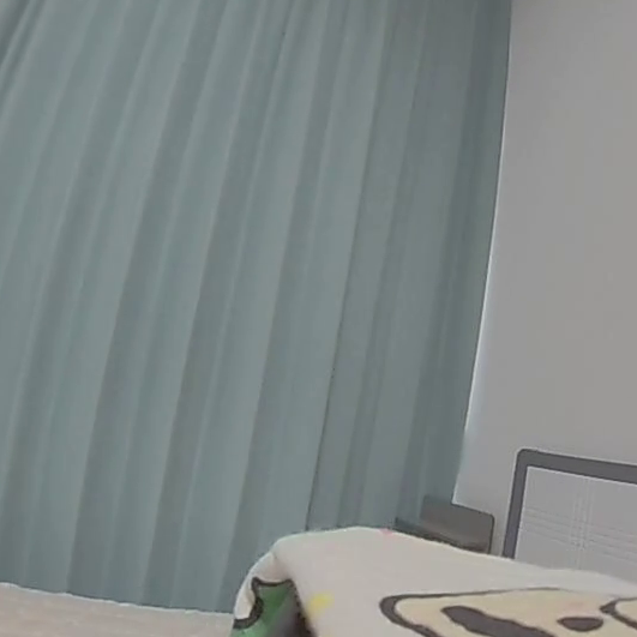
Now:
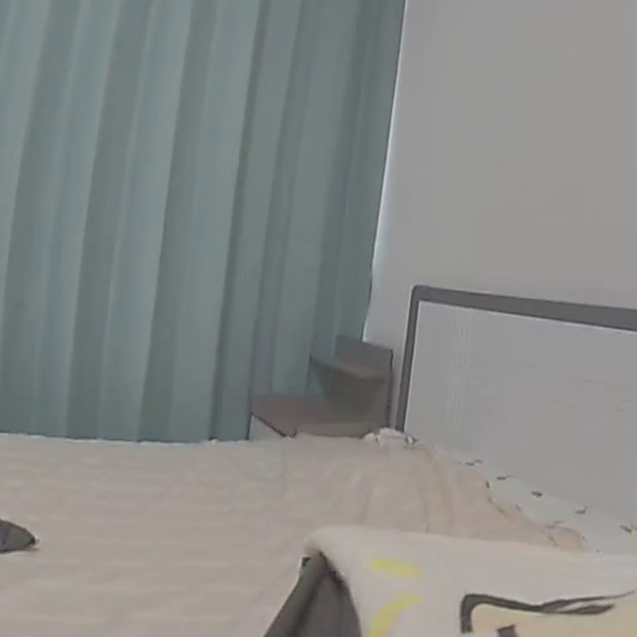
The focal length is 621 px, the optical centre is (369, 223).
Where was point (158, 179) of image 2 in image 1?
[259, 328]
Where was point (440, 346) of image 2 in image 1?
[548, 511]
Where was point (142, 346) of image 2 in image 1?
[230, 505]
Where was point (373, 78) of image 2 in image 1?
[469, 233]
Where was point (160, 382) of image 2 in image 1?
[245, 543]
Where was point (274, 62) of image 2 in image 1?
[376, 213]
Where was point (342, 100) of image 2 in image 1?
[440, 254]
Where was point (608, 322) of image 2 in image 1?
out of view
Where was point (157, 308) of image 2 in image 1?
[249, 465]
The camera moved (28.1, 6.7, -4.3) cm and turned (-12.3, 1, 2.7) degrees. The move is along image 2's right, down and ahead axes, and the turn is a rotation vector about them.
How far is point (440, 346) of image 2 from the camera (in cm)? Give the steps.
Same point in image 1: (548, 511)
Lens distortion: too large to triangulate
Estimated depth ≈ 163.6 cm
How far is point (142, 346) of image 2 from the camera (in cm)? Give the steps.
Same point in image 1: (230, 505)
Lens distortion: too large to triangulate
Estimated depth ≈ 169.7 cm
